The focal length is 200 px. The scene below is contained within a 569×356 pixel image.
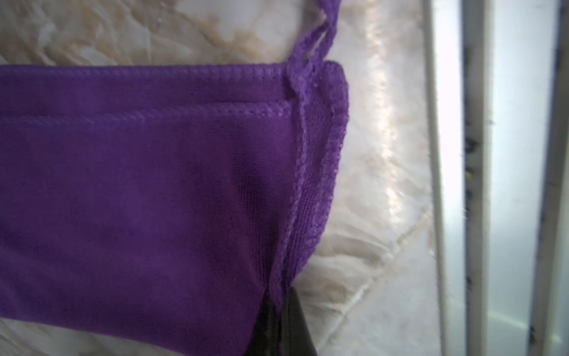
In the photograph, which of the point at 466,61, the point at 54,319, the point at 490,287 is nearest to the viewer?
the point at 466,61

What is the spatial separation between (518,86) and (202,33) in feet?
0.40

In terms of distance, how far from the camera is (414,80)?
7.7 centimetres

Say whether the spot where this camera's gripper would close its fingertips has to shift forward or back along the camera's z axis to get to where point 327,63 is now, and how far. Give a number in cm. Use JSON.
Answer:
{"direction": "back", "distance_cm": 2.0}

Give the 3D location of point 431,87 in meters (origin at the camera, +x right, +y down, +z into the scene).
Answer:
(0.058, -0.035, 0.077)

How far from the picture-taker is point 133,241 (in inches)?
4.04

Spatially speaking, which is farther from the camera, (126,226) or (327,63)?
(126,226)

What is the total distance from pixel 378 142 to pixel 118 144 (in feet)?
0.37

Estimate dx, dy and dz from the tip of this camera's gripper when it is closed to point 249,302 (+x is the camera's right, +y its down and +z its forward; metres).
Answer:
(-0.017, 0.011, 0.014)

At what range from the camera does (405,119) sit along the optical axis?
0.266ft

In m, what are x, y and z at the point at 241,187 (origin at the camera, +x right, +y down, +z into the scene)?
(-0.018, 0.002, 0.092)

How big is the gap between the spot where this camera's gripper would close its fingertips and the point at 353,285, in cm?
4.0

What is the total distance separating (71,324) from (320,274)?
0.17 metres

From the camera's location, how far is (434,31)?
0.07m

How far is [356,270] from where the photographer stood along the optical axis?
10.3 centimetres

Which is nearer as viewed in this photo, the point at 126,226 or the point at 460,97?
the point at 460,97

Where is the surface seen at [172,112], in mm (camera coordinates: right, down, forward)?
(-47, -28, 85)

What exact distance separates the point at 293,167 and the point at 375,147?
36 mm

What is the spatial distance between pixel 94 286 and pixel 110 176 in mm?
70

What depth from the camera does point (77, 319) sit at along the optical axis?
128 millimetres

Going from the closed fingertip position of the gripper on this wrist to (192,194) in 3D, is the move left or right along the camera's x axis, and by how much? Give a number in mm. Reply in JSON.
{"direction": "left", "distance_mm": 43}

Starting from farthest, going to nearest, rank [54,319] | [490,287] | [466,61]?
[54,319]
[490,287]
[466,61]

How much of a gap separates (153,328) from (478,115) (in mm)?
199

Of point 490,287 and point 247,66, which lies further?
point 490,287

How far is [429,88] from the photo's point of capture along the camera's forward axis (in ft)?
0.25

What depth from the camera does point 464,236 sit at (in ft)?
0.30

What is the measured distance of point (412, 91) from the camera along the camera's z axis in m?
0.08
